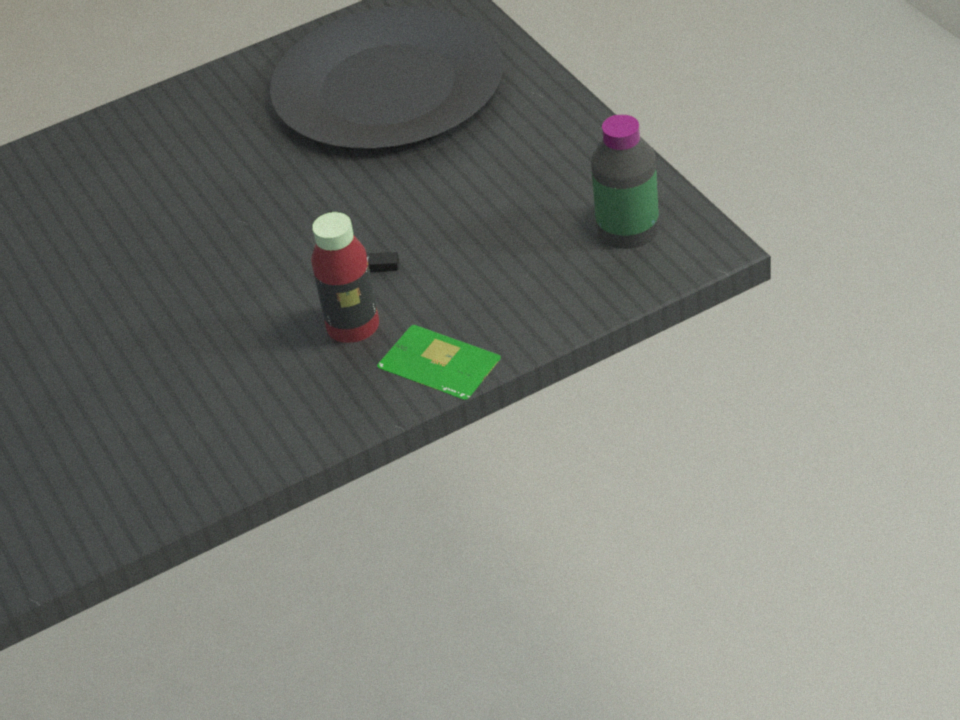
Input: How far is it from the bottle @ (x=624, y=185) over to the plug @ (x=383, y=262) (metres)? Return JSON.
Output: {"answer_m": 0.21}
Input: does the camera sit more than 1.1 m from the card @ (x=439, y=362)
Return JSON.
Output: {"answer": true}
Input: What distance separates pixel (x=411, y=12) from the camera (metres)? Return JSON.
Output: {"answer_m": 1.85}
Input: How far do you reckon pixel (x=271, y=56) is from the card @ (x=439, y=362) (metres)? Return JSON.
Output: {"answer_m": 0.47}
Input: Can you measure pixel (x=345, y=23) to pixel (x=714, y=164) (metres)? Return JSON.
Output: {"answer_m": 1.35}
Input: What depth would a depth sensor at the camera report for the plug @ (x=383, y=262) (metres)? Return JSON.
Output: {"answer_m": 1.60}
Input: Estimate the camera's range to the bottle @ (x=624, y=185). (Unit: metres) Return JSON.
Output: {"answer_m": 1.55}
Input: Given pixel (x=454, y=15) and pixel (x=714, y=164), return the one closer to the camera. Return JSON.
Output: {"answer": "pixel (x=454, y=15)"}
